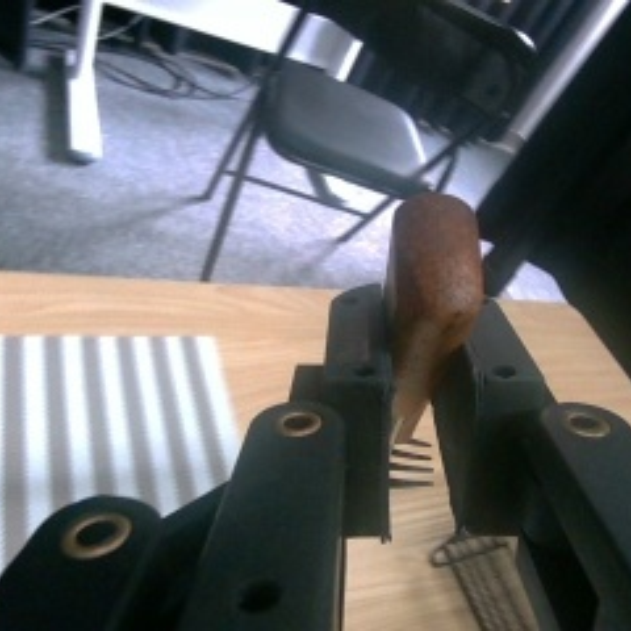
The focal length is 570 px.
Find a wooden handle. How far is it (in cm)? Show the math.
Location: (435, 272)
Opposite edges: (390, 318), (474, 318)
Apparent span = 474 - 390 = 84 px
Physical span ≈ 1.2 cm
Distance = focal length * physical span / apparent span = 570 * 1.2 / 84 = 8.1 cm
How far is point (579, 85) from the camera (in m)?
1.437
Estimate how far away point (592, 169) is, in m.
1.524
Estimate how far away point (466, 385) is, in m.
0.082
